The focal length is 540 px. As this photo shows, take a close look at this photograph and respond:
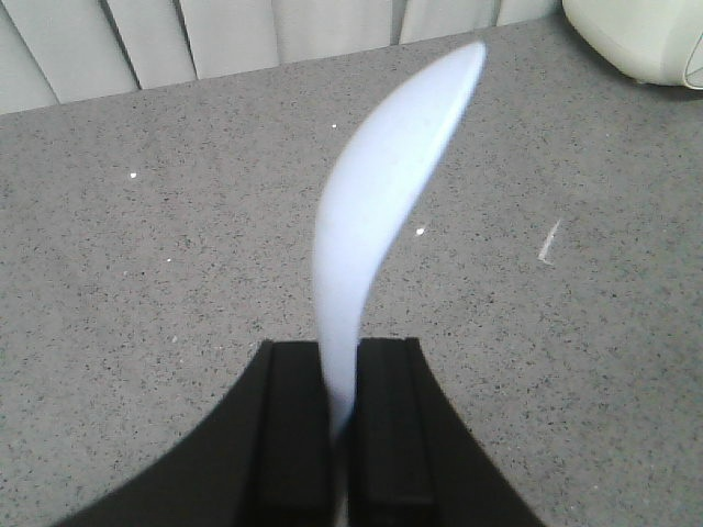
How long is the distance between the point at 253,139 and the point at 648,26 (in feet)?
1.30

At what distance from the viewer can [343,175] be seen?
0.09 metres

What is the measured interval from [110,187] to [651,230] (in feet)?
1.60

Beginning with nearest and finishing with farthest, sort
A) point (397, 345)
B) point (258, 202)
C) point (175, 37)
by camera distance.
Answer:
point (397, 345) < point (258, 202) < point (175, 37)

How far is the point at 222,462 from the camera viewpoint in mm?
71

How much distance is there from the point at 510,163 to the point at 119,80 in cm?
40.8

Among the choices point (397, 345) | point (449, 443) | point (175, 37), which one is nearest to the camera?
point (449, 443)

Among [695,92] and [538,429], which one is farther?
[695,92]

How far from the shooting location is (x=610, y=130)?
1.795 feet

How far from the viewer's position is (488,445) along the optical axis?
37.1 cm

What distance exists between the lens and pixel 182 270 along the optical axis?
45.4cm

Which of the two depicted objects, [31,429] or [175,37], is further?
[175,37]

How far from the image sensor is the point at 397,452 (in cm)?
7.9

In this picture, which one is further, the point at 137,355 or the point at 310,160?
the point at 310,160

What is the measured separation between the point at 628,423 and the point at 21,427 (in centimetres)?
42.1

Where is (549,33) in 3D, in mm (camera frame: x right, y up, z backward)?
(251, 245, -643)

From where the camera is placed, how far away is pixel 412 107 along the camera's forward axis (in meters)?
0.09

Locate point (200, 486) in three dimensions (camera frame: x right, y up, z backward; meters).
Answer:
(-0.017, -0.030, -0.067)

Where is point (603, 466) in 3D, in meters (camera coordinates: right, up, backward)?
(0.177, -0.150, -0.362)

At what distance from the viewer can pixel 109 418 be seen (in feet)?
1.25

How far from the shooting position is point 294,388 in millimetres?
94

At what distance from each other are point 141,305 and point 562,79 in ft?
1.60

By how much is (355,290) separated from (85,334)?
0.39 m
